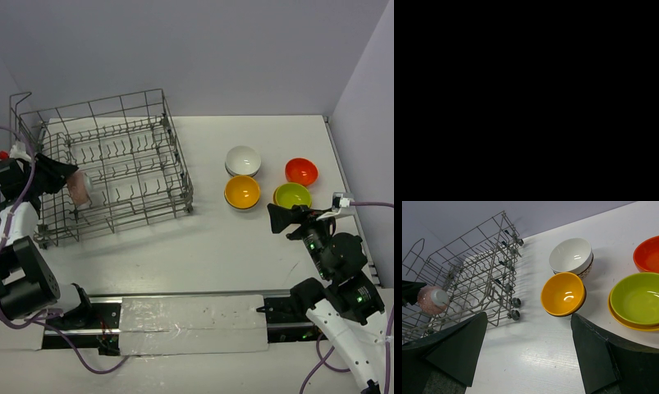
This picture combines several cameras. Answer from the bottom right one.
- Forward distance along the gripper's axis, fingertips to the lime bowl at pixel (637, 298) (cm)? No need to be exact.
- 14 cm.
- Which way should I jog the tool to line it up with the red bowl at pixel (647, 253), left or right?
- Right, as far as I can tell.
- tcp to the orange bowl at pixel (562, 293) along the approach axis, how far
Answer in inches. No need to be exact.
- 8 in.
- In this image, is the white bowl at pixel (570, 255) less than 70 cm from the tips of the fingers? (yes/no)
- Yes.
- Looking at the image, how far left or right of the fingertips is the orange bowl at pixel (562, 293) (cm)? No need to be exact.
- Roughly 8 cm to the right.
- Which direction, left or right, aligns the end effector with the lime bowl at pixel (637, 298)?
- Right, no doubt.
